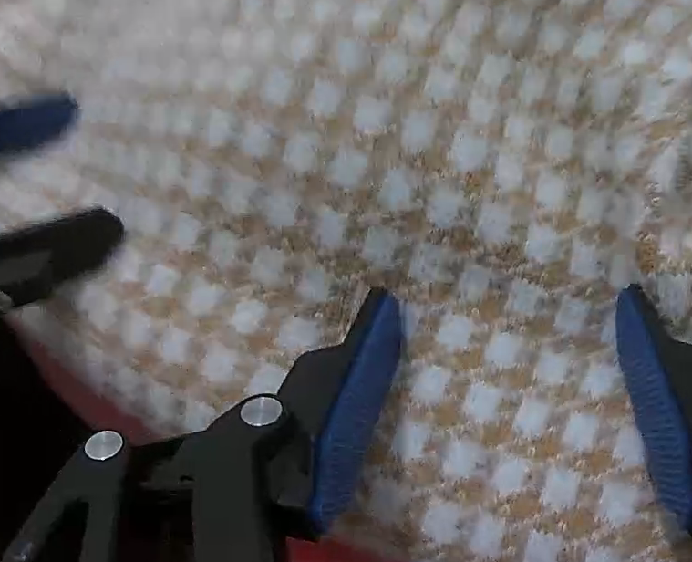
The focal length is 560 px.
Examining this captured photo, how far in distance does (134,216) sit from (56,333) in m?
0.043

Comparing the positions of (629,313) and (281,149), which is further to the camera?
(281,149)

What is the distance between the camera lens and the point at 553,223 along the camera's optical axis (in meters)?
0.122

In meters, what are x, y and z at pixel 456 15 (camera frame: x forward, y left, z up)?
(0.141, -0.028, 0.073)

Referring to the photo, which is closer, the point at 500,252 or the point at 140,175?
the point at 500,252

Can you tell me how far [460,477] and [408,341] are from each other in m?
0.033

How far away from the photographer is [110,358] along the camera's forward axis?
14.2 cm

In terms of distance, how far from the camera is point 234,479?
0.079 meters

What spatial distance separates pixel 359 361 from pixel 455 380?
2.8 cm

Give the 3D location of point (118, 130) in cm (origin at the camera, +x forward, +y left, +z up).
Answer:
(16.5, 7.5, 4.2)

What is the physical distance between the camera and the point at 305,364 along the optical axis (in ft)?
0.342

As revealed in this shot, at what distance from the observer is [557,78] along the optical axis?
0.130 metres

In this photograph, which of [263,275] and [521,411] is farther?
[263,275]

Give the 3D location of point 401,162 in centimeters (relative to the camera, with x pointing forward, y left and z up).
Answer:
(13.4, -1.3, 2.9)

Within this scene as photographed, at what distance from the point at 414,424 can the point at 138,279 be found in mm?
83

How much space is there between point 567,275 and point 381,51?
0.077 m

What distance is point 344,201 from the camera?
13.8 cm

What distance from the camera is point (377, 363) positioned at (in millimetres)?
109

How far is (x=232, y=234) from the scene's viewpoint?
14.7 cm

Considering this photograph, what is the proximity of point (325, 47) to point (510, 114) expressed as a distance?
55 mm

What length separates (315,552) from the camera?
0.388 ft
